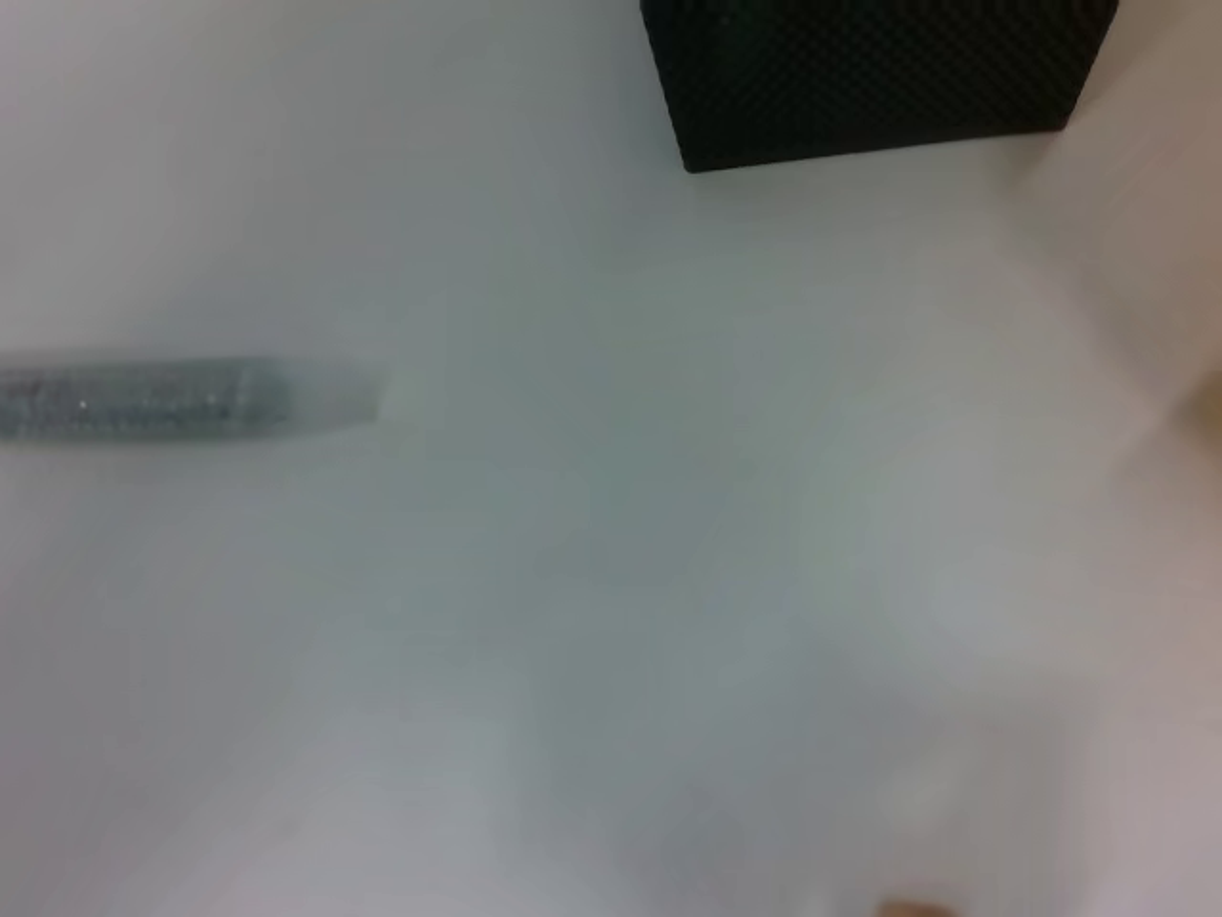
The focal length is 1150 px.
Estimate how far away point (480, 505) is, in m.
0.22
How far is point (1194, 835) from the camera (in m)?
0.19
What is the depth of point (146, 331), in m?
0.24
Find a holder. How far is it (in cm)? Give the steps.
Pixel: (877, 77)
Edges: (663, 86), (1083, 86)
Size in the image = 1083 − 663 = 420 px
Real size ≈ 7.3 cm
Depth = focal length × real size ÷ size in the image = 1150 × 7.3 ÷ 420 = 20.0 cm
